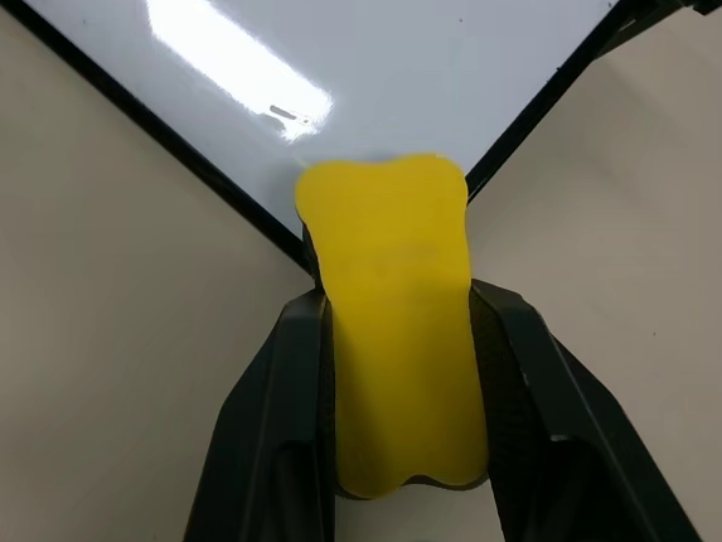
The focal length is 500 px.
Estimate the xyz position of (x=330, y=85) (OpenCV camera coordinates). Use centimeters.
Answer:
(-0.7, -4.3, 11.2)

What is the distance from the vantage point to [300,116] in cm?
11.2

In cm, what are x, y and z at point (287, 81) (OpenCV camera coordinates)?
(-1.7, -4.3, 11.1)

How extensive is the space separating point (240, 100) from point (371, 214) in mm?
42

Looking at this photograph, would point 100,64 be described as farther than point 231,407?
Yes

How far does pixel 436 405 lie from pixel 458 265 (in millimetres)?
26

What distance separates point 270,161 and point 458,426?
0.068 m

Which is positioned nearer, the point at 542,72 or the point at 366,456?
the point at 366,456

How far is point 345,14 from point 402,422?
0.090m

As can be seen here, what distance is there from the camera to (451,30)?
0.116 m

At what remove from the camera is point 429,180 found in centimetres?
9.9

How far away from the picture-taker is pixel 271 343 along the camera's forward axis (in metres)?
0.077

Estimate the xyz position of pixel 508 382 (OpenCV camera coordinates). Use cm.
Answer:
(2.1, 1.6, 7.2)

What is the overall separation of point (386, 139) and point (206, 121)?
41 mm

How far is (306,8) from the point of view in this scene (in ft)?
0.364

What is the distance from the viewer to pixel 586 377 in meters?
0.069

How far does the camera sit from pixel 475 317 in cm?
8.8

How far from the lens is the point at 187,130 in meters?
0.109

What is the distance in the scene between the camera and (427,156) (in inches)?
3.96

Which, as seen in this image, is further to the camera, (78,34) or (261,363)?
(78,34)

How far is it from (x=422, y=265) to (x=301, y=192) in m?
0.028
